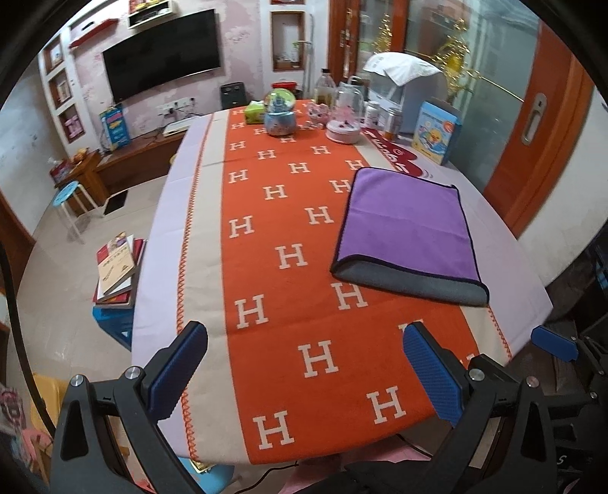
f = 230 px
[request] Where along the depth axis is pixel (415, 408), counting from the camera in mm? Return JSON.
[reply] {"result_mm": 245}
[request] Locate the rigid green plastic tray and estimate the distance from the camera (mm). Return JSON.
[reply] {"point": null, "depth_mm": null}
[request] Estimate the real-world distance between pixel (109, 317) and the orange H-patterned tablecloth located at (289, 236). (Unit: mm) Return JSON.
[reply] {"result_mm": 697}
[request] What's the as-the-crow-flies distance from pixel (498, 184) to pixel (253, 209) in mm? Return JSON.
[reply] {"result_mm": 685}
[request] For this image, determine the depth of the blue carton located at (437, 131). (Unit: mm) Return JSON.
[reply] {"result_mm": 544}
[request] Find the purple towel. Give the pixel, then the depth in mm. Return JSON.
[reply] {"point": [409, 224], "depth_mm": 433}
